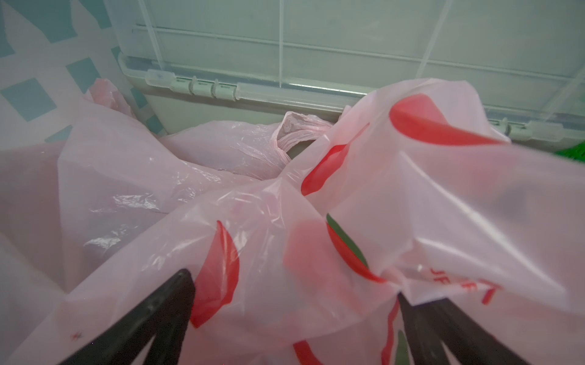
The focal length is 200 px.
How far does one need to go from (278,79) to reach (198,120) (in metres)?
0.09

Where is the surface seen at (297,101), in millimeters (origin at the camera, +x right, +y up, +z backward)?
(2, 58, -168)

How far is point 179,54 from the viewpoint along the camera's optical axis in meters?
0.17

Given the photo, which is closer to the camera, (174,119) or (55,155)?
(55,155)

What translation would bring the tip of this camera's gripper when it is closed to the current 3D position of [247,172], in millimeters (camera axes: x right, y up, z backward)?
(-40, 54, -78)

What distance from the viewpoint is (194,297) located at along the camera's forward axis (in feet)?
0.30

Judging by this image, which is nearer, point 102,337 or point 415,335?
point 102,337

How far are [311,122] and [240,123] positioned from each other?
2.39 inches

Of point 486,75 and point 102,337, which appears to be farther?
point 486,75

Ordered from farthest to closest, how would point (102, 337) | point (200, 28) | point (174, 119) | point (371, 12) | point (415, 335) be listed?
point (174, 119) > point (200, 28) > point (371, 12) > point (415, 335) > point (102, 337)

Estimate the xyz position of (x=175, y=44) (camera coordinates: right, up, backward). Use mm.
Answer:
(-96, 100, -164)

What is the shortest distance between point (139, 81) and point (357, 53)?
0.18 metres

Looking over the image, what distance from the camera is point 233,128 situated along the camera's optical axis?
17.5 cm

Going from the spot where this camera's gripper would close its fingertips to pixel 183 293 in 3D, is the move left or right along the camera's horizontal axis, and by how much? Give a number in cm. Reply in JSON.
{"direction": "left", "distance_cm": 4.8}

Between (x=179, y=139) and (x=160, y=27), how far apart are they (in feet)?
0.27

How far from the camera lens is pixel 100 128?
0.15m

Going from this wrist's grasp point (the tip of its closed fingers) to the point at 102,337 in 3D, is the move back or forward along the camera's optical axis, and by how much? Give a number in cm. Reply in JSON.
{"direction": "back", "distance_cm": 3.3}

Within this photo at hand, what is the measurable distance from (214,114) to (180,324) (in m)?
0.15

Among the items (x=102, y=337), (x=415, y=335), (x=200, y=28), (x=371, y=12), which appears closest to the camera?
(x=102, y=337)

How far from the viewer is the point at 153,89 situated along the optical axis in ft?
0.59

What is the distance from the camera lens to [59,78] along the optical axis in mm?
216

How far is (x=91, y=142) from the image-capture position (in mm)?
142

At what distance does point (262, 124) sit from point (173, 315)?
0.471 ft

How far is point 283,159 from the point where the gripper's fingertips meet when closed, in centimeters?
9.9

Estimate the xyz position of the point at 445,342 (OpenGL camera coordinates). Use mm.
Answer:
(50, -51, -68)

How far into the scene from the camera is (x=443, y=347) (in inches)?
2.99

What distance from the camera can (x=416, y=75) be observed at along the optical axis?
0.497ft
